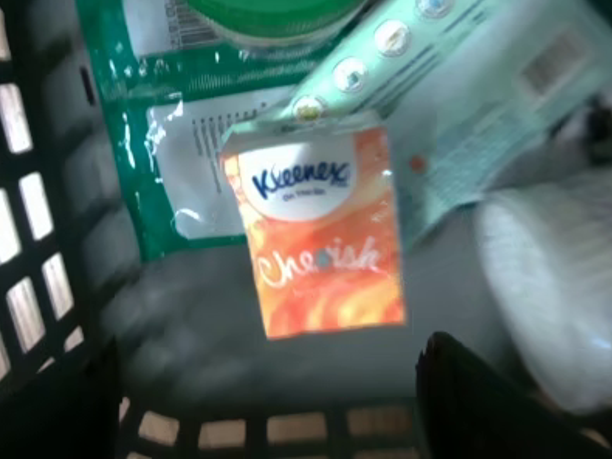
Does dragging the barcode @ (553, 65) rightward take it away from the middle of the image?
Answer: Yes.
Which direction, left or right, would you tug the barcode to get it farther from the middle of the image?
Answer: Right.
